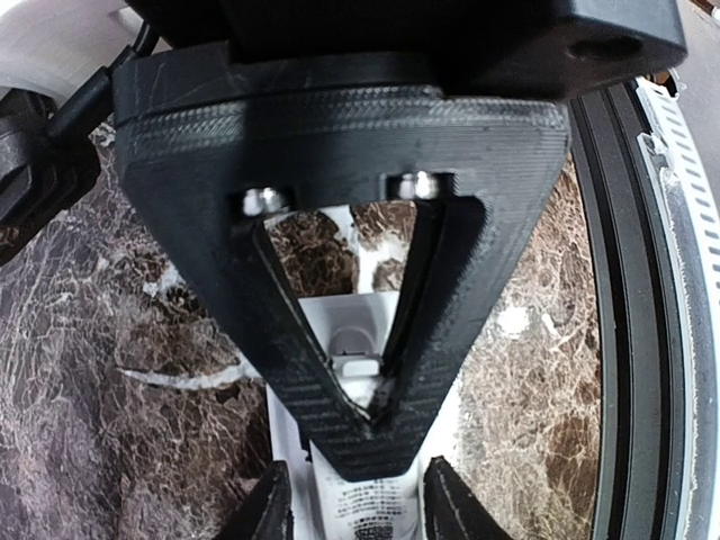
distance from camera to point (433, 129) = 44 millimetres.
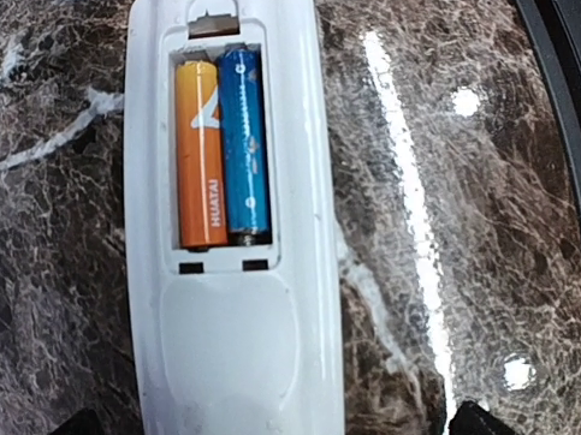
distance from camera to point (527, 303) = 104 millimetres.
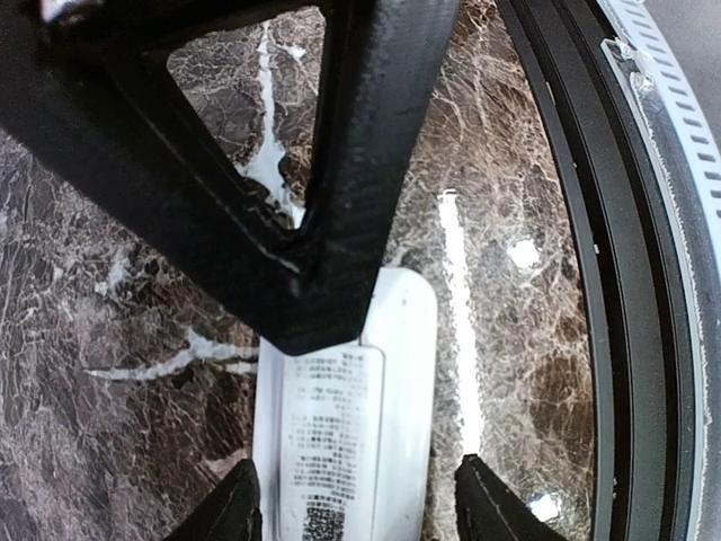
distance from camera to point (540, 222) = 129 millimetres.
